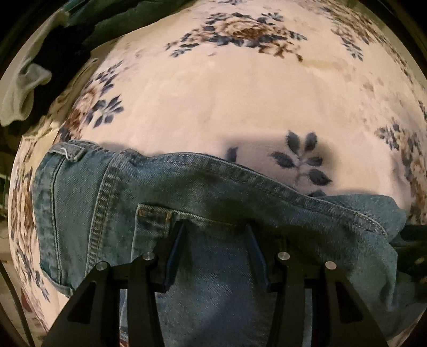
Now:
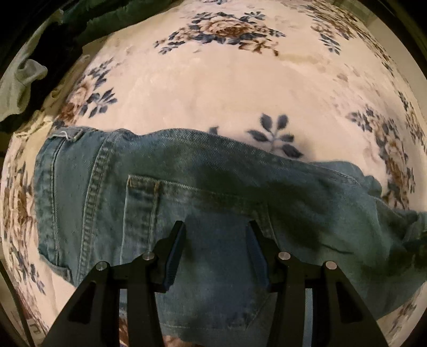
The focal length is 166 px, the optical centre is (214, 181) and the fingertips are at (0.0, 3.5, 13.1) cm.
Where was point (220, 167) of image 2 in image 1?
[238, 204]
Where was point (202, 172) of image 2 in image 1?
[218, 204]
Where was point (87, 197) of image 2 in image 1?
[92, 225]
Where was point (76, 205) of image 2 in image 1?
[80, 230]
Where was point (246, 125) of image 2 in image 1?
[269, 145]
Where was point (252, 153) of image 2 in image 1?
[275, 190]
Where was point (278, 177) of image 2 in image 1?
[299, 220]
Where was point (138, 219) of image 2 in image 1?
[148, 248]
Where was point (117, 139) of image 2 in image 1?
[123, 165]
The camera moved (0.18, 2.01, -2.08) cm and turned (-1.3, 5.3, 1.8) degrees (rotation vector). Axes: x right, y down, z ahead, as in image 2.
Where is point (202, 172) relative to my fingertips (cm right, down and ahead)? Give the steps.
Same point in image 1: (218, 204)
Lens distortion: small
With the camera's turn undone = (218, 204) rotated by (1.3, -5.3, -1.8) degrees = (203, 200)
Disparity in y = 200 - 172 = 28 px
Pixels from centre = 200 - 181 = 19 px
Depth = (focal length * move down - pixels from centre * move ahead) / disparity = (166 * 2.01 - 19 * (-2.08)) / 28 = (333.66 - (-39.52)) / 28 = 373.18 / 28 = 13.3 cm
Right of the camera = (x - centre x) * depth / focal length = (202 - 214) * 13.3 / 166 = -1.0 cm
Down from the camera = (y - centre y) * depth / focal length = (172 - 181) * 13.3 / 166 = -0.7 cm
Offset = (right, down, depth) - fingertips = (-1.0, -0.7, 13.3) - (0.0, 3.5, 13.1) = (-1.0, -4.2, 0.2) cm
Between the fingers? no
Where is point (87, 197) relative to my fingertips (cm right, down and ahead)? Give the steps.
Same point in image 1: (92, 225)
Lens distortion: too large to triangulate
Depth ≈ 12.3 cm
Right of the camera ≈ -12.1 cm
Down from the camera ≈ 1.5 cm
Offset = (right, down, depth) - fingertips = (-12.1, 1.5, 12.3) - (0.0, 3.5, 13.1) = (-12.1, -2.0, -0.8) cm
Between the fingers? no
